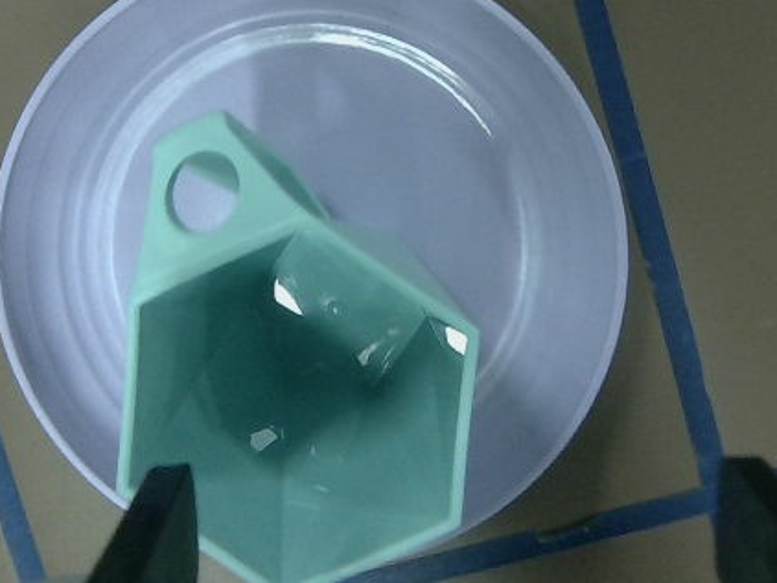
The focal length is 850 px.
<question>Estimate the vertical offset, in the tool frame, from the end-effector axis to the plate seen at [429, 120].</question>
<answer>up: 61 mm</answer>
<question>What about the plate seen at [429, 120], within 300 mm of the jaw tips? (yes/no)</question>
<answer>yes</answer>
